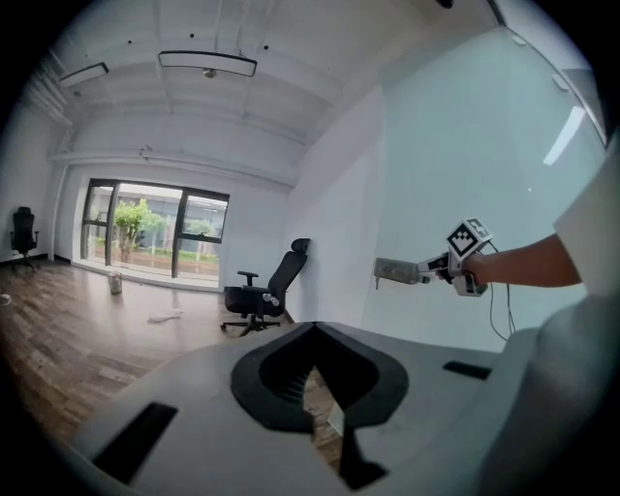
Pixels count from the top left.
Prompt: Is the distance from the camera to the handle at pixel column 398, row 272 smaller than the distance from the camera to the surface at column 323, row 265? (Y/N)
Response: Y.

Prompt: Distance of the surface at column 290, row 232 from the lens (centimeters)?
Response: Approximately 222.8 cm.

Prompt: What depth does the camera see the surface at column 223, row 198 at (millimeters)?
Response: Approximately 2367 mm.

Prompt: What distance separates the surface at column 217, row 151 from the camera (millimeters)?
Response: Approximately 1966 mm.

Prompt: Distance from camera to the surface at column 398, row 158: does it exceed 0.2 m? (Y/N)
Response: Y.

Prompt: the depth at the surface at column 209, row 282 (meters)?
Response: Approximately 2.414 m.

